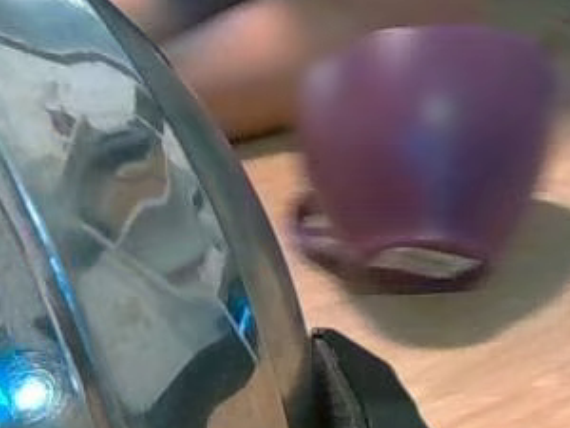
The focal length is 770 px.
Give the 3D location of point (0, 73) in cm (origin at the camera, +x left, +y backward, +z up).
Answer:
(2.3, -6.1, 1.2)

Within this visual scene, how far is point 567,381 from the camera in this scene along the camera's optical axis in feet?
0.759

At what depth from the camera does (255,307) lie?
74 mm

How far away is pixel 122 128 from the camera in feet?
0.221

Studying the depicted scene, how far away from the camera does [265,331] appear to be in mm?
74

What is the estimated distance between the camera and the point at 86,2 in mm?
75

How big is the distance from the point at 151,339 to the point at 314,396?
0.025m

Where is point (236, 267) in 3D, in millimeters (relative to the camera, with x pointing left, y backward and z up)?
(5, -73, -5)

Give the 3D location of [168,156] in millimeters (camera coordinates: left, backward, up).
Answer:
(11, -70, 5)

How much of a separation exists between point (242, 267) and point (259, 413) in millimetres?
14

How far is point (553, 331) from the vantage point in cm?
24.6

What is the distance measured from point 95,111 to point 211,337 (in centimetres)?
2.2

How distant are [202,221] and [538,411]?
18.2 cm

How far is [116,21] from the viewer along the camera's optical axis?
0.077 meters

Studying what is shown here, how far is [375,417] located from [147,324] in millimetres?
28

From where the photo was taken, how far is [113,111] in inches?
2.66

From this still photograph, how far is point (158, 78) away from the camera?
76mm

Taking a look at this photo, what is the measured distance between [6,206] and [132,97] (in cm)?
1.8
